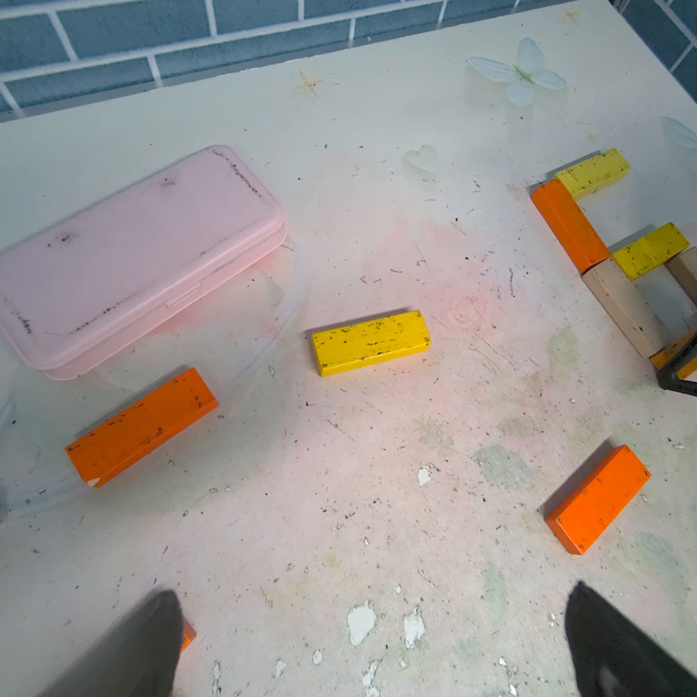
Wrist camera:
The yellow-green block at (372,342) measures 3.1 cm across.
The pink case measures 9.1 cm across.
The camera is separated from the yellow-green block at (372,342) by 29.8 cm.
